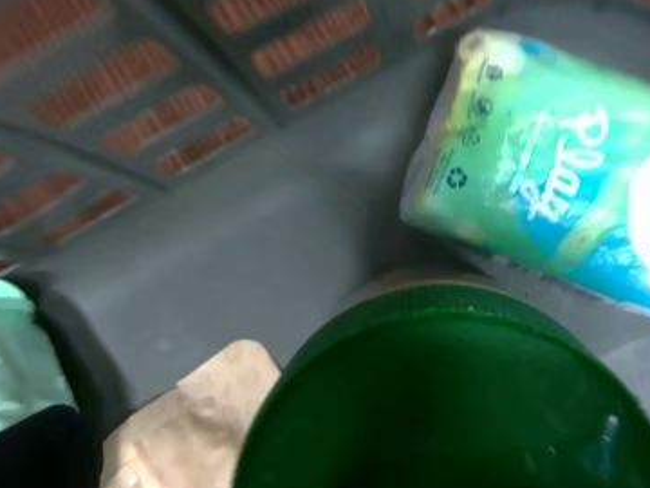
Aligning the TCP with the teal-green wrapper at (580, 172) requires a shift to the right.
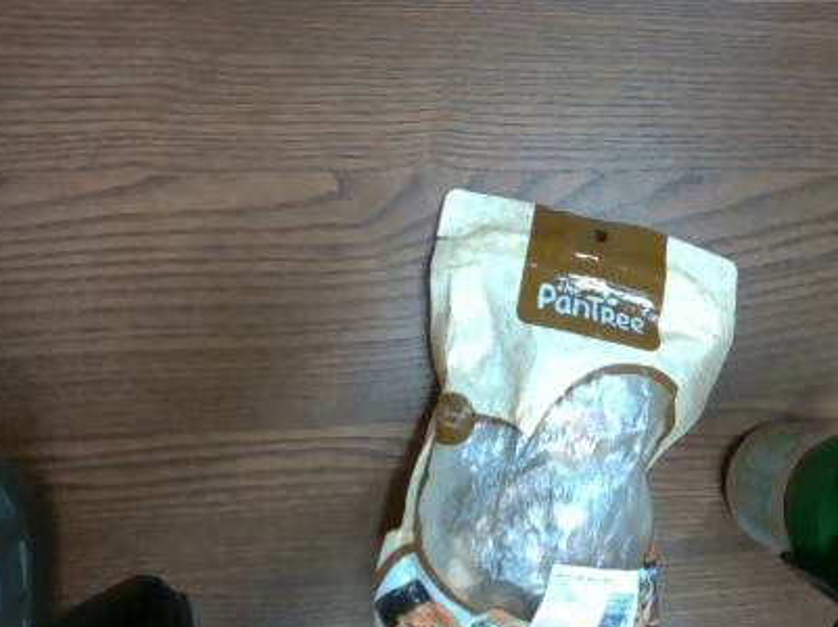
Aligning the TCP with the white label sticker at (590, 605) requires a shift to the right.
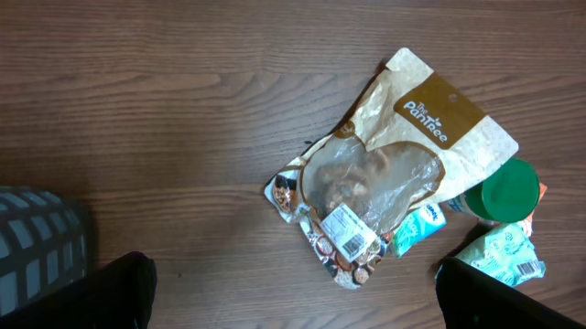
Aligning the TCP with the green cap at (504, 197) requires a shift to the right.
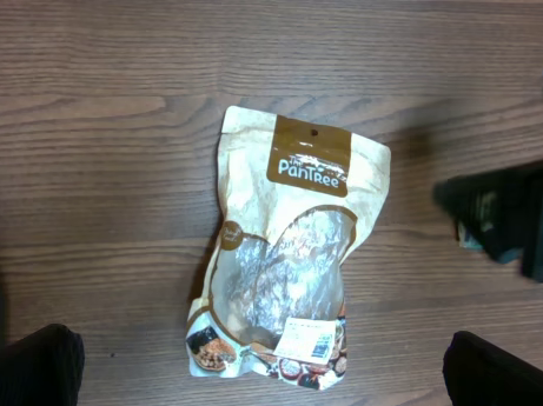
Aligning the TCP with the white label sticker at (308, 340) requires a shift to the right.
